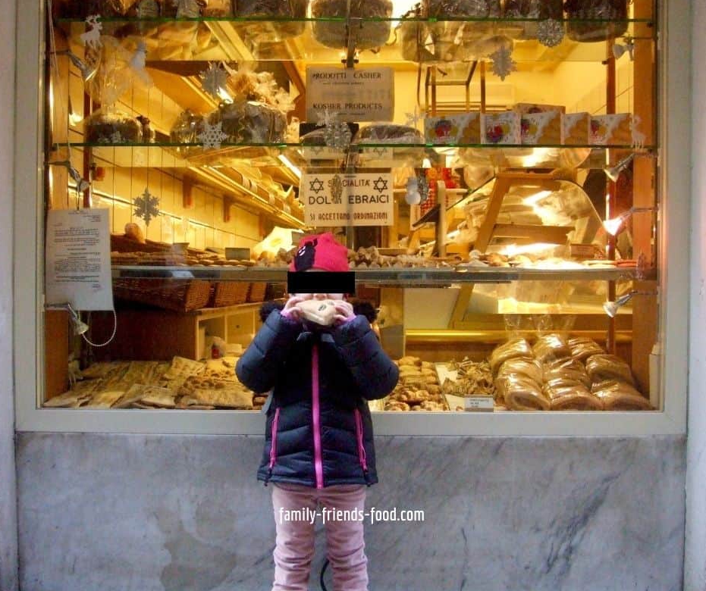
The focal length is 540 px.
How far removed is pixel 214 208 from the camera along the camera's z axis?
8.21 feet

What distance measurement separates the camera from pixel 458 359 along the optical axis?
246 centimetres

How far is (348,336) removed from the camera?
139 centimetres

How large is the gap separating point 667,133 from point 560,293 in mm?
789

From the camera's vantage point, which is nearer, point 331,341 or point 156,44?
point 331,341

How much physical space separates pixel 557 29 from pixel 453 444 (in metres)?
1.61

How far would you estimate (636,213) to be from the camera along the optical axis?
80.5 inches

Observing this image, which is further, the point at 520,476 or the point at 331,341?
the point at 520,476

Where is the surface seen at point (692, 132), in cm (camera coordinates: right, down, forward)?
(115, -55, 183)

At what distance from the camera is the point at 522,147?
6.82 ft

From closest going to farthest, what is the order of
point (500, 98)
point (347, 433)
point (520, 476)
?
point (347, 433) → point (520, 476) → point (500, 98)

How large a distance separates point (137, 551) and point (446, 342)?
4.82 ft

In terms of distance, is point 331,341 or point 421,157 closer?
point 331,341

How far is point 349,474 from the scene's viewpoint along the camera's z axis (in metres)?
1.44

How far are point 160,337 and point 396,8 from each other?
5.49 feet

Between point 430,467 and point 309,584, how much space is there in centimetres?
58

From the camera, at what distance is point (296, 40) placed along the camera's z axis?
2263 millimetres

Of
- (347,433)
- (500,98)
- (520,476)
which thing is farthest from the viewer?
(500,98)

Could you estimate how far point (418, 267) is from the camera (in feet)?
6.65

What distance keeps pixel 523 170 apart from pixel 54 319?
2024mm

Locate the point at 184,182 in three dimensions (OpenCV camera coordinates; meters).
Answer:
(-0.77, -0.51, 2.46)

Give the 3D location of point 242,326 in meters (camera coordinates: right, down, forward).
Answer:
(-0.48, 0.13, 2.33)

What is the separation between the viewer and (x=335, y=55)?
225 centimetres
